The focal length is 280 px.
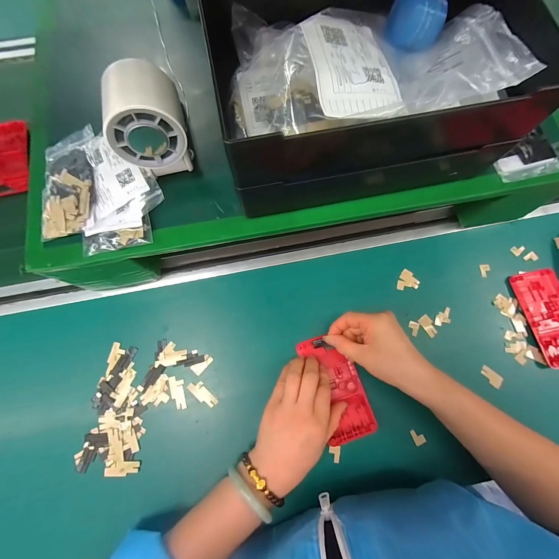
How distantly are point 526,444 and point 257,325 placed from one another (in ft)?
2.291

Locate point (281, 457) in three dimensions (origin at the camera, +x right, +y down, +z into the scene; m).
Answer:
(0.002, 0.180, 0.283)

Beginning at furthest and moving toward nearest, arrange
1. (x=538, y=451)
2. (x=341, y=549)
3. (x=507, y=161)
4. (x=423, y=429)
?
(x=423, y=429)
(x=507, y=161)
(x=538, y=451)
(x=341, y=549)

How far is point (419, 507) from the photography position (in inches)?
9.46

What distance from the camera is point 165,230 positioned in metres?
0.277

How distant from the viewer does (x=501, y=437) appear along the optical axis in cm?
26.9

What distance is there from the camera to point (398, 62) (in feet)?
0.846

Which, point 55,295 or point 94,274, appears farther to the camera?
point 55,295

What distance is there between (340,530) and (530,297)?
1.200ft

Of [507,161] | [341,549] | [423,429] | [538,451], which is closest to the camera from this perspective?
[341,549]

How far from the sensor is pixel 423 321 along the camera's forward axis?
1.204 feet

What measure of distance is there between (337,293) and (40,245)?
2.219ft

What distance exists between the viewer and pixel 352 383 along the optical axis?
0.343m

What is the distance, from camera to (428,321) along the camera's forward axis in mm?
368

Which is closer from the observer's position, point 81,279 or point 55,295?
point 81,279

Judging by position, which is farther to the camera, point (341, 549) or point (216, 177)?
point (216, 177)

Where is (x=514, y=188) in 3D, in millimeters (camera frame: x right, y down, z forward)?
(249, -96, 297)

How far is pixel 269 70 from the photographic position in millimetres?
235

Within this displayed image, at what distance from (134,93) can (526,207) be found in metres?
0.463

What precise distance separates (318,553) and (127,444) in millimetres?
242

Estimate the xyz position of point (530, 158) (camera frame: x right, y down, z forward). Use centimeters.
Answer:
(26.8, -12.9, 30.0)

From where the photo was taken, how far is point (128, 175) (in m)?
0.273

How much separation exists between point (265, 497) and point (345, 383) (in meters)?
0.145
